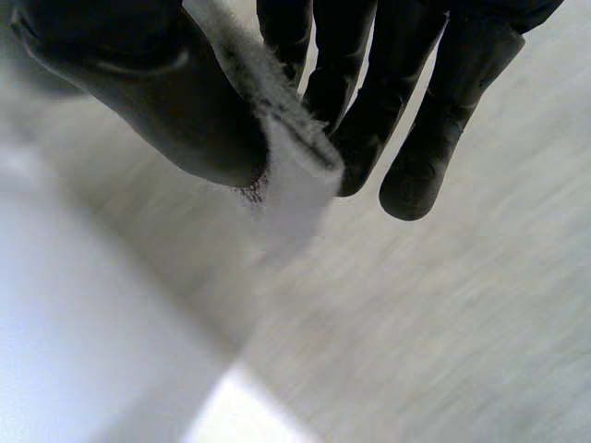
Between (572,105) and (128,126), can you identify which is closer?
(572,105)

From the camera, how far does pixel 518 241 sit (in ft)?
1.643

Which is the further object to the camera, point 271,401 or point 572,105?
point 271,401

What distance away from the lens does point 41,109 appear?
66.1 cm

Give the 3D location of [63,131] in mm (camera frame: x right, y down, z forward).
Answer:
(-415, -158, 653)

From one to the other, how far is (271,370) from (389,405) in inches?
7.56

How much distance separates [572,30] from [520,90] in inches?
3.60

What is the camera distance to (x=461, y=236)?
51.8 centimetres

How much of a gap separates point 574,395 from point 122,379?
1.986ft

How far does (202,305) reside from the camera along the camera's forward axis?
0.613 metres

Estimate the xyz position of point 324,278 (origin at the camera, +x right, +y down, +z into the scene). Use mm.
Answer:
(50, 93, 566)

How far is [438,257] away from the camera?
52.7 cm

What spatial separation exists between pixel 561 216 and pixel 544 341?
175 mm

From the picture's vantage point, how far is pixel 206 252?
60.6cm

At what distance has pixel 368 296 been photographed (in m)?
0.553

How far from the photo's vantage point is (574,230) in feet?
1.585

